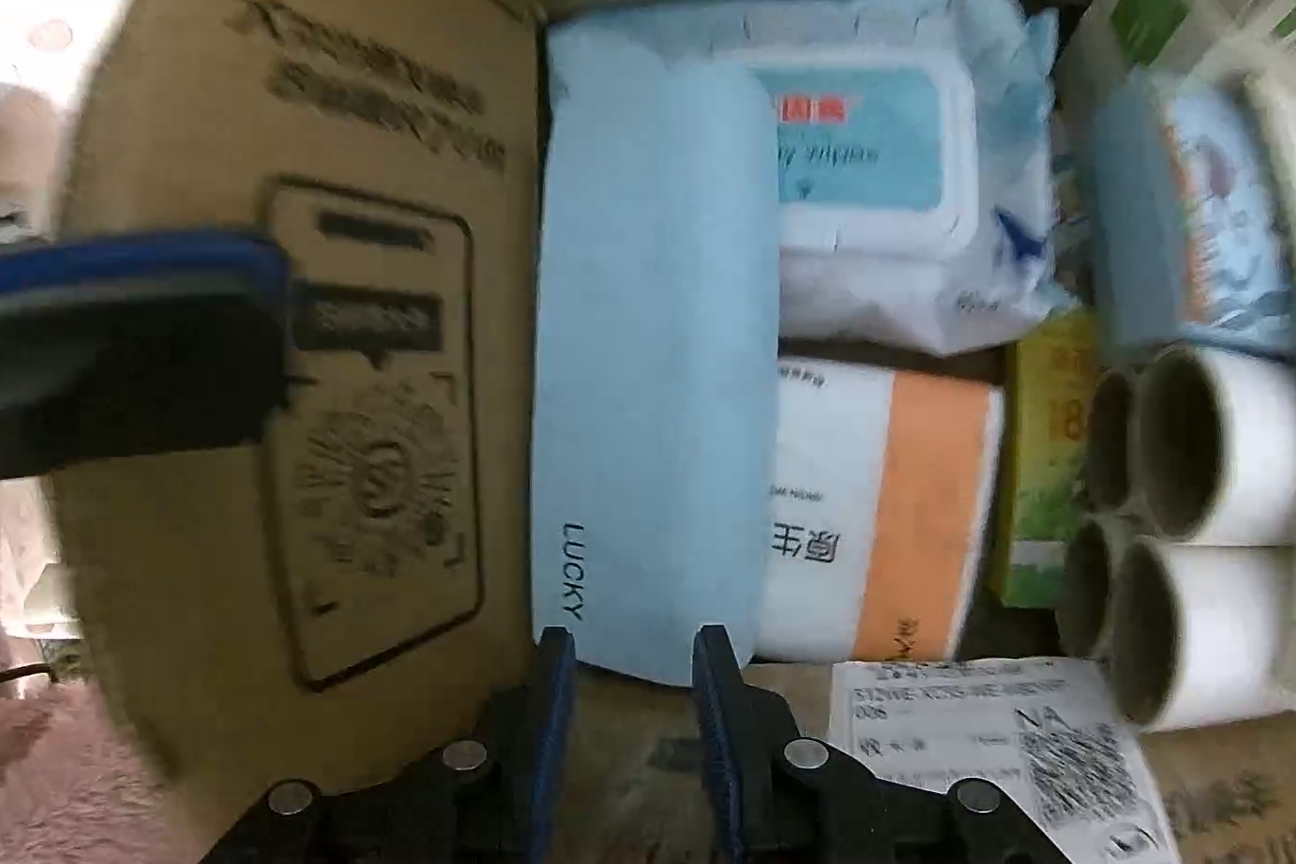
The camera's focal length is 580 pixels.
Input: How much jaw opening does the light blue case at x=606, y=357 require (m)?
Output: 0.060
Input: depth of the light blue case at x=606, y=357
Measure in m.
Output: 0.138
